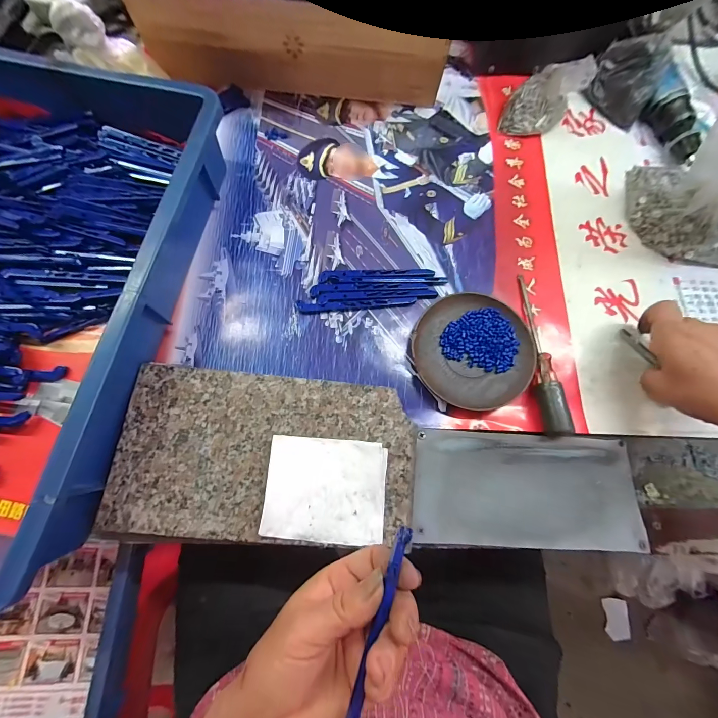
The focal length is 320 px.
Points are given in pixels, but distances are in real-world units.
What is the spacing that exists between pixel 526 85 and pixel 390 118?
0.544 ft

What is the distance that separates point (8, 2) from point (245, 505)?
0.656m

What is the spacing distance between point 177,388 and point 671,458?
0.455 metres

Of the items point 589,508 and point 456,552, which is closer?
point 589,508

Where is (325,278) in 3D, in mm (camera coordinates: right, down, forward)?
(-35, -83, 334)

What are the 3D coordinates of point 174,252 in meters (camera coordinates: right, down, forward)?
(-0.165, -0.095, 0.288)

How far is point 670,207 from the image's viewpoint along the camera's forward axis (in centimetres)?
34.6

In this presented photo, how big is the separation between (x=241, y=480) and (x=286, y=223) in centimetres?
26.6

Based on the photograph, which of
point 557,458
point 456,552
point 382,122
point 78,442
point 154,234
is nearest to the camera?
point 78,442

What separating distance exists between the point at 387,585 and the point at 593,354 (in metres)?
0.293

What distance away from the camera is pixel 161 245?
10.28 inches

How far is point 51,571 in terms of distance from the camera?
0.400 m

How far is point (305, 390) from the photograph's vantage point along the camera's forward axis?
0.283 metres

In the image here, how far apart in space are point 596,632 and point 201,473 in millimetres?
1139

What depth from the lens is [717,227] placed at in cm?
33.2

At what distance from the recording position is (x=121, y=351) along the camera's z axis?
9.53 inches

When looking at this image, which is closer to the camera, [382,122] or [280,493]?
[280,493]

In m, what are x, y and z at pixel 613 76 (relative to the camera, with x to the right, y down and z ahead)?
(0.315, -0.350, 0.399)

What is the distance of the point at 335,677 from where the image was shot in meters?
0.196

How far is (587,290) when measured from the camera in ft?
1.142

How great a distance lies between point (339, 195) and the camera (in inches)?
14.54

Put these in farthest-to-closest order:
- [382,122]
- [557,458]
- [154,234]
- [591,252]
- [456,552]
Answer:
[456,552]
[382,122]
[591,252]
[557,458]
[154,234]

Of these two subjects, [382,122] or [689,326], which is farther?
[382,122]
